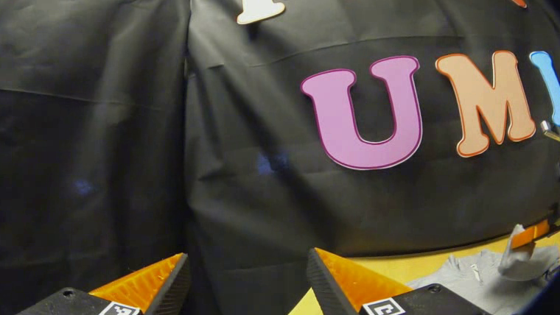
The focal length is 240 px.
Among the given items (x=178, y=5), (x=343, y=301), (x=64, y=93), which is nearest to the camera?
(x=343, y=301)

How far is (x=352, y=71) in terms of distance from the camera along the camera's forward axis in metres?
0.606

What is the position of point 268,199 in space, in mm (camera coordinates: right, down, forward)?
(-33, 144, 706)

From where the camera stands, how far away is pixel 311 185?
0.671m

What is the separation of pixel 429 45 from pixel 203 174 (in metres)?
0.832

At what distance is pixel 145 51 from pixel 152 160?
35.4 centimetres

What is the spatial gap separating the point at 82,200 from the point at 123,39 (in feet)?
1.528

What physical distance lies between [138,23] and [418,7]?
868 mm

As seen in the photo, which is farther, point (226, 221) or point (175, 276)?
point (226, 221)

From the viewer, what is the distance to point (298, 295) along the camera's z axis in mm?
672

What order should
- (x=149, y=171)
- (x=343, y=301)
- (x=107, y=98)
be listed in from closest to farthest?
(x=343, y=301), (x=107, y=98), (x=149, y=171)

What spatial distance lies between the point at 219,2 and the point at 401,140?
869 mm

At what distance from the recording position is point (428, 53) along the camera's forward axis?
51.4cm

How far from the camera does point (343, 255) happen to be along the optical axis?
696mm

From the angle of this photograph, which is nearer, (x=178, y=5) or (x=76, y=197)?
(x=76, y=197)

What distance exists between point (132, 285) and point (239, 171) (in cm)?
63.2

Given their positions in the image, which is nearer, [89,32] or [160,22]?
[89,32]

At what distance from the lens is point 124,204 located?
16.85 inches

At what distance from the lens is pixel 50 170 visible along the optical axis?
10.50 inches

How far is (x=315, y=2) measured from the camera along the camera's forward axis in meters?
0.625

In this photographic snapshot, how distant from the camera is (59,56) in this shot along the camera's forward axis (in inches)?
10.63

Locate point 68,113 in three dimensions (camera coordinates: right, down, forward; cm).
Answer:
(-39.9, -9.3, 30.6)

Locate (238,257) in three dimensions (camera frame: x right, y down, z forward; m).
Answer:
(-0.124, 0.369, 0.687)
